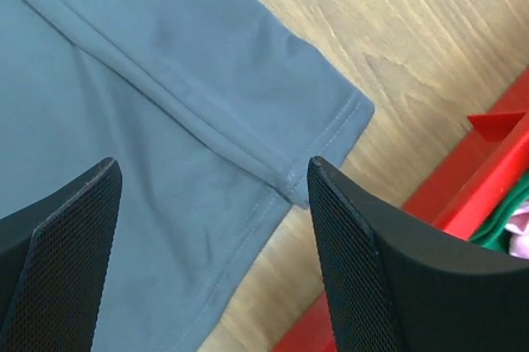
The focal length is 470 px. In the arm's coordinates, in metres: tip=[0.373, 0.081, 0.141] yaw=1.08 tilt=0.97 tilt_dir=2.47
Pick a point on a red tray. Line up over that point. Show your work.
Red tray: pixel (458, 196)
Where the gripper would land: (165, 158)
Error right in the image ~ 0.143 m
Error up in the image ~ -0.021 m
Image right, in the arm's axes = (cos(yaw), sin(yaw)) = (cos(1.08), sin(1.08)) = (0.471, 0.882)
Image up, in the arm's axes = (-sin(yaw), cos(yaw)) = (-0.882, 0.471)
Move = error right * image right + error up * image up = 0.143 * (0.471, 0.882) + (-0.021) * (-0.882, 0.471) = (0.086, 0.116) m
New position = tip + move = (0.373, 0.081) + (0.086, 0.116) = (0.459, 0.197) m
Length of the move = sqrt(0.086**2 + 0.116**2) = 0.144 m
Already lined up (within 0.02 m)? 0.144 >= 0.02, so no
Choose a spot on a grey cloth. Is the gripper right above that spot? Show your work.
Grey cloth: pixel (41, 32)
Where the gripper would land: (165, 158)
Error right in the image ~ -0.069 m
Error up in the image ~ 0.071 m
Image right, in the arm's axes = (cos(yaw), sin(yaw)) = (cos(1.08), sin(1.08)) = (0.471, 0.882)
Image up, in the arm's axes = (-sin(yaw), cos(yaw)) = (-0.882, 0.471)
Move = error right * image right + error up * image up = -0.069 * (0.471, 0.882) + 0.071 * (-0.882, 0.471) = (-0.095, -0.027) m
New position = tip + move = (0.373, 0.081) + (-0.095, -0.027) = (0.278, 0.054) m
Length of the move = sqrt((-0.095)**2 + (-0.027)**2) = 0.099 m
Lined up (within 0.02 m)? 0.099 >= 0.02, so no
